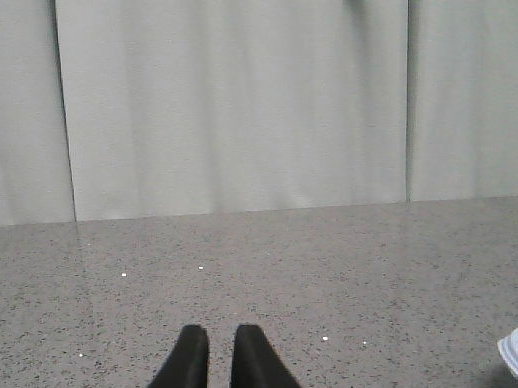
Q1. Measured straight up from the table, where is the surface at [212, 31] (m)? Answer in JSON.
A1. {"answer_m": 0.224}

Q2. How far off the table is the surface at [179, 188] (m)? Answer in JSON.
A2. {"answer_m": 0.034}

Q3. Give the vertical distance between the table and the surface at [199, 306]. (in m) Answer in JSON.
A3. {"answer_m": 0.000}

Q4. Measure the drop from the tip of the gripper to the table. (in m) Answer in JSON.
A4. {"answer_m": 0.113}

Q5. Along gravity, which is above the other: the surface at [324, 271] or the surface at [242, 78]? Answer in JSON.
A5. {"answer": "surface at [242, 78]"}

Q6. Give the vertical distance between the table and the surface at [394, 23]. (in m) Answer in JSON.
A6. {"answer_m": 0.220}

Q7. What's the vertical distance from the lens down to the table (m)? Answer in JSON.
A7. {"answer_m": 0.178}

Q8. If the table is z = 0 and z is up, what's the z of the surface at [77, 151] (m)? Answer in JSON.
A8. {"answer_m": 0.091}

